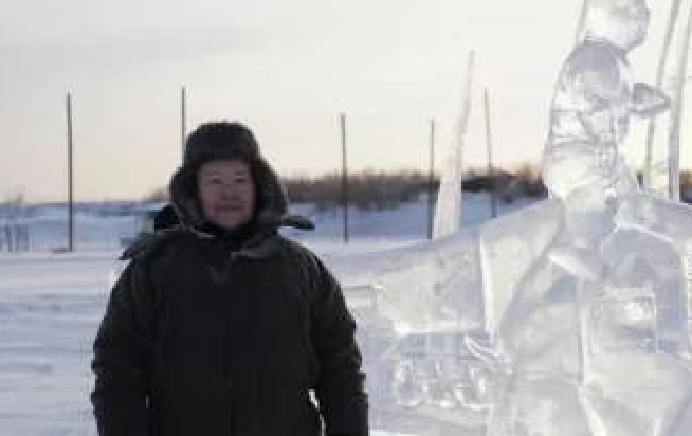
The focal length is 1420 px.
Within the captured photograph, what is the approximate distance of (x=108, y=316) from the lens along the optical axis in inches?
130

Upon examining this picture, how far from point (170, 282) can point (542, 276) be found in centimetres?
114

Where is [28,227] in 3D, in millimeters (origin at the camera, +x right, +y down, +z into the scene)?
(-11160, 377, 51764)

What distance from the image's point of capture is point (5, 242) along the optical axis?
146 feet

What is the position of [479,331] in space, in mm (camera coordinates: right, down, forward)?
(394, 335, 4181)

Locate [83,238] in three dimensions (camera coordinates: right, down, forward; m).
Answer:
(-8.36, 0.68, 46.73)

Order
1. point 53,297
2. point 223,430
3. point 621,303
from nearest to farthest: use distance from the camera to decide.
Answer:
point 223,430 → point 621,303 → point 53,297

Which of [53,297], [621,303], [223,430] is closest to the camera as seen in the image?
[223,430]

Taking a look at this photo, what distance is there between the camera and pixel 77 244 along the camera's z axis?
4357 centimetres

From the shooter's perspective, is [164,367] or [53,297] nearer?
[164,367]

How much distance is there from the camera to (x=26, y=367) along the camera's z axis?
39.5 feet

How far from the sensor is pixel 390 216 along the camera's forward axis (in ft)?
154

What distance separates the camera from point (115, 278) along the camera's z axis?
150 inches

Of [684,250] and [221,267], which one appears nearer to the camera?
[221,267]

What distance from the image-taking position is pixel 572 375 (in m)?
3.92

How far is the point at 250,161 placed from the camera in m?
3.39

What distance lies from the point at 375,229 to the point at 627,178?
41.5 m

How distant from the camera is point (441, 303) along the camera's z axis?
4.19 m

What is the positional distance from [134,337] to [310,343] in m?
0.41

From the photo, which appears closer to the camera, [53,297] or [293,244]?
[293,244]

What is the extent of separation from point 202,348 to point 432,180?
134ft

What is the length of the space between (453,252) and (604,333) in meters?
0.54

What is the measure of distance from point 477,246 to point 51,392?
679cm
